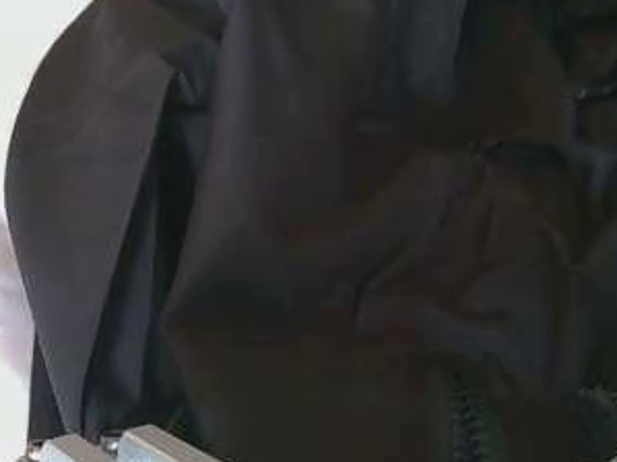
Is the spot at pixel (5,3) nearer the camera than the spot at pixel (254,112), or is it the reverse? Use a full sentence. In this photo, of the spot at pixel (5,3) and the spot at pixel (254,112), the one closer to the camera is the spot at pixel (254,112).
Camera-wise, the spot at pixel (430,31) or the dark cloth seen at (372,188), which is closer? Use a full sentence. Depth-wise, of the spot at pixel (430,31) and the dark cloth seen at (372,188), the nearer is the dark cloth seen at (372,188).
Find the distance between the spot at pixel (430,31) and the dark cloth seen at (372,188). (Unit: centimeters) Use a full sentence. The straight-line distance between the spot at pixel (430,31) and the dark cloth seen at (372,188) is 8.1 cm.
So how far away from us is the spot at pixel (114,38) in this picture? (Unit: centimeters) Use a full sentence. The photo places the spot at pixel (114,38) at a depth of 25.9 cm.
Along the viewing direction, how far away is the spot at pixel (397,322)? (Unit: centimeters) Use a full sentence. The z-distance from the camera to the spot at pixel (397,322) is 22.6 cm.
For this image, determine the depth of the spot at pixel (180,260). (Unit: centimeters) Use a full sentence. The photo places the spot at pixel (180,260) at a depth of 22.4 cm.
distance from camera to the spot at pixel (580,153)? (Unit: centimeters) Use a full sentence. Looking through the camera, the spot at pixel (580,153) is about 29.2 cm away.
